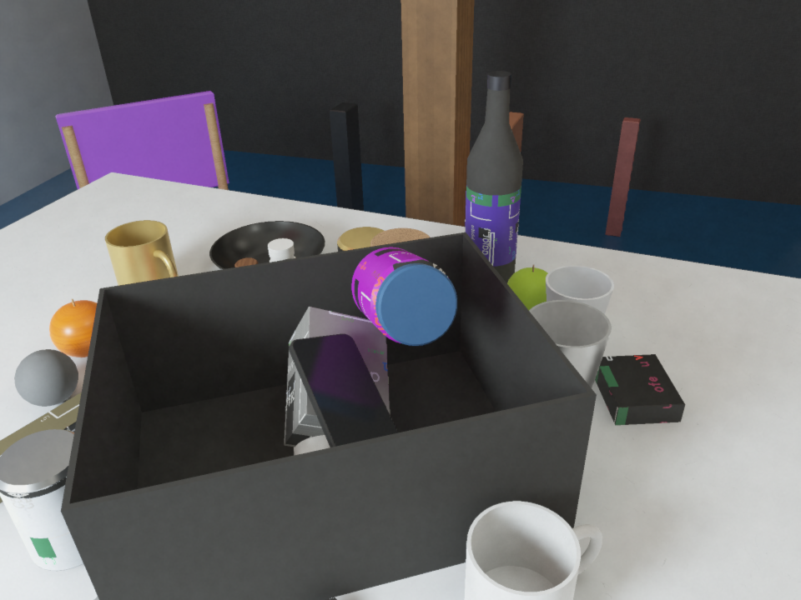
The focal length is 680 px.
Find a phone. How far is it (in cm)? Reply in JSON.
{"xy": [340, 389], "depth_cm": 63.6}
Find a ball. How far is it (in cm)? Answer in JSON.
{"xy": [46, 377], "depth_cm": 77.1}
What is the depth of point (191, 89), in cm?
384.5
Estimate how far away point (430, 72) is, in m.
2.10
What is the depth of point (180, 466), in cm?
71.8
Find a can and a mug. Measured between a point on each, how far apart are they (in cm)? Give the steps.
Can: at (40, 496), depth ≈ 56.4 cm
Mug: at (143, 256), depth ≈ 94.5 cm
Gap in the image plane ≈ 23.0 cm
Depth gap = 94.5 - 56.4 = 38.1 cm
Distance = sqrt(gap in the image plane^2 + depth gap^2) = sqrt(23.0^2 + 38.1^2) = 44.5 cm
